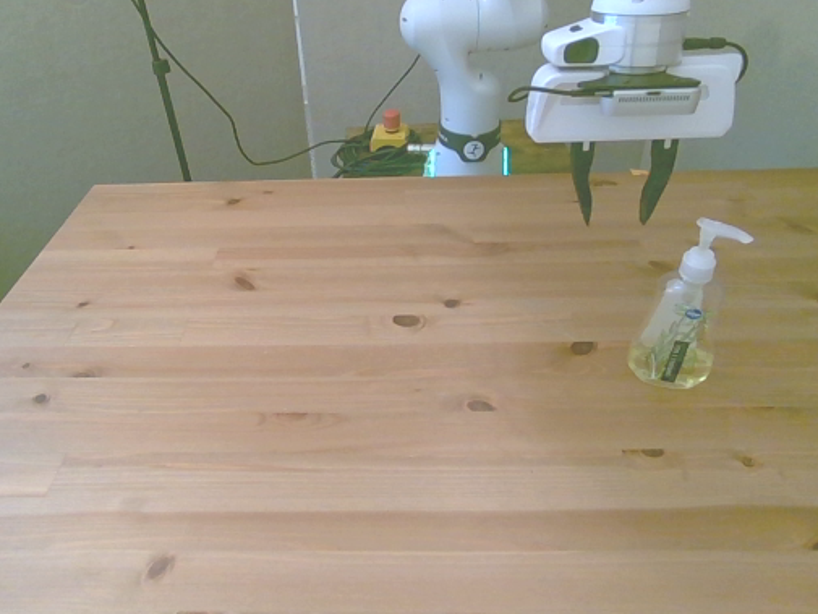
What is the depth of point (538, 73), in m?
0.625
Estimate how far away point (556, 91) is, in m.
0.619
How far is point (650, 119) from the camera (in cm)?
62.5
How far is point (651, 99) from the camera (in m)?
0.617
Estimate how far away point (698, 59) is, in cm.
60.6
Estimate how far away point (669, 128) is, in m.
0.627
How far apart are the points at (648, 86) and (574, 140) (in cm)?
8.4
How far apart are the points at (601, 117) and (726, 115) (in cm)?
11.7
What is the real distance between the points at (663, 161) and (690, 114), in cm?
5.3
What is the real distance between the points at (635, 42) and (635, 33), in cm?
0.8
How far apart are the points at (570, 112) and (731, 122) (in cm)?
15.3
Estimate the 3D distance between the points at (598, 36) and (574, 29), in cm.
3.6
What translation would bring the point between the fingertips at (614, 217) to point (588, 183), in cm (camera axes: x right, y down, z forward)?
-3.7, -3.5, -2.6
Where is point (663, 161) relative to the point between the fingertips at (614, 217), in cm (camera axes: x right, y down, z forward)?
3.3, -5.7, -4.3
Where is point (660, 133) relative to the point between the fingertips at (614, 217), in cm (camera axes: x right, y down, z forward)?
2.2, -8.2, -6.1
